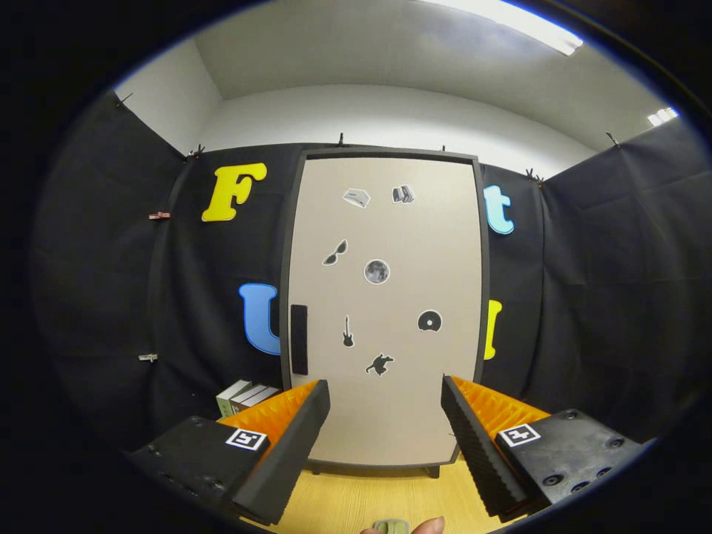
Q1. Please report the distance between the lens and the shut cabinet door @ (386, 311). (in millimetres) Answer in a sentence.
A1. The shut cabinet door @ (386, 311) appears at a camera distance of 401 mm.

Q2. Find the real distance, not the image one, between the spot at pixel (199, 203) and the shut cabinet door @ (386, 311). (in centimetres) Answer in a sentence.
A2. The shut cabinet door @ (386, 311) lies at a distance from the spot at pixel (199, 203) of about 103.4 cm.

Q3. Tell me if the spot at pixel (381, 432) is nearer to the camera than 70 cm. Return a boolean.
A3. True

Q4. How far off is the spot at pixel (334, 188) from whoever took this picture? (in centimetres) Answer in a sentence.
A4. From where the picture was taken, the spot at pixel (334, 188) is about 45.1 cm away.

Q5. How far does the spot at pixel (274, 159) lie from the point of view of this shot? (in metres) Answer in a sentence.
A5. In camera coordinates, the spot at pixel (274, 159) has a depth of 0.969 m.

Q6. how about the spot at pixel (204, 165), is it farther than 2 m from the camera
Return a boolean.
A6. False

